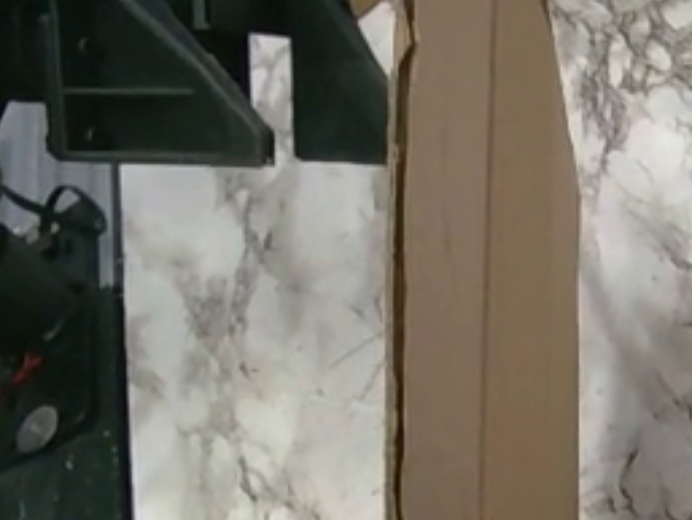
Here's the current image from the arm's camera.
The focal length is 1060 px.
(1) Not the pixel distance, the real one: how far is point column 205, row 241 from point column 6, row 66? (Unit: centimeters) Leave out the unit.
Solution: 18.8
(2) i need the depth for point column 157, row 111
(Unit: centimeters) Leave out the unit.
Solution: 38.9
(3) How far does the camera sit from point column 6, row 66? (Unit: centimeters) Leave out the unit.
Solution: 49.4
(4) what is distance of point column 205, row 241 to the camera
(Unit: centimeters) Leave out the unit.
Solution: 65.7
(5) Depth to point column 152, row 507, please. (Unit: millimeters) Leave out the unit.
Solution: 538
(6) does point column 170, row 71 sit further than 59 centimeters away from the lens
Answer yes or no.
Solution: No.
